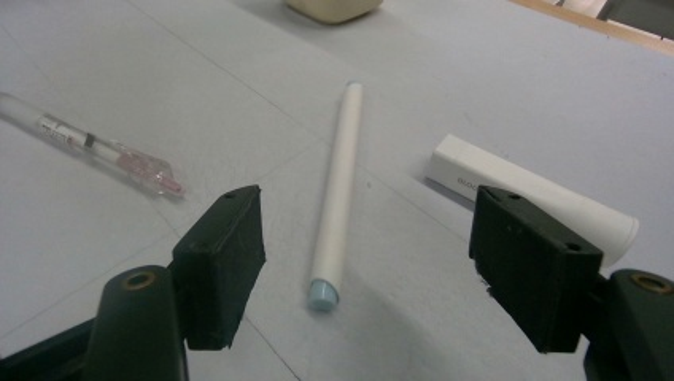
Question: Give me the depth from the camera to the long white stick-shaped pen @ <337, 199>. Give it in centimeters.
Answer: ~16.7 cm.

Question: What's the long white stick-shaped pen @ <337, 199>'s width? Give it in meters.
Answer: ~0.014 m.

